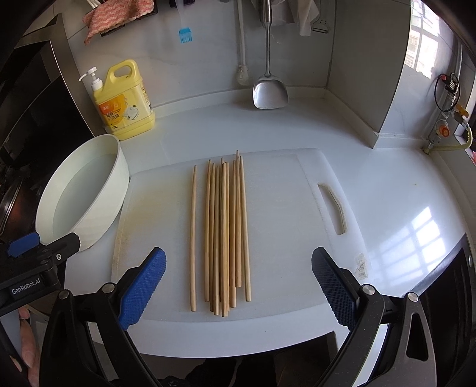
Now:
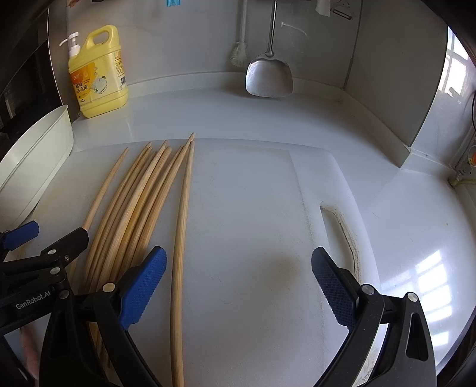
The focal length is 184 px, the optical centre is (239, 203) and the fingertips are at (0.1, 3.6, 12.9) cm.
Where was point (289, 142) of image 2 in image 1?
[294, 146]
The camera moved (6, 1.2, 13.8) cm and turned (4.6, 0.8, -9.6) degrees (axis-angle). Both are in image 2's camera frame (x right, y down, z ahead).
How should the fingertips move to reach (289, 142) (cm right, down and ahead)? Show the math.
Match in image 1: (294, 146)
Lens distortion: small
With the camera's turn undone = (294, 146) rotated by (-4.6, -0.8, 9.6) degrees = (298, 171)
Disparity in y = 171 - 142 = 29 px
Pixels from centre = 171 - 203 = -32 px
Depth = (focal length * move down - pixels from centre * move ahead) / disparity = (184 * 1.2 - (-32) * 13.8) / 29 = (220.8 - (-441.6)) / 29 = 662.4 / 29 = 22.8 cm
Right of the camera: about 6.8 cm
Down from the camera: about -8.2 cm
From the fingertips = (right, down, depth) - fingertips = (6.8, -8.2, 22.8) - (0.1, 3.6, 12.9) = (6.7, -11.8, 9.9) cm
Between the fingers? no
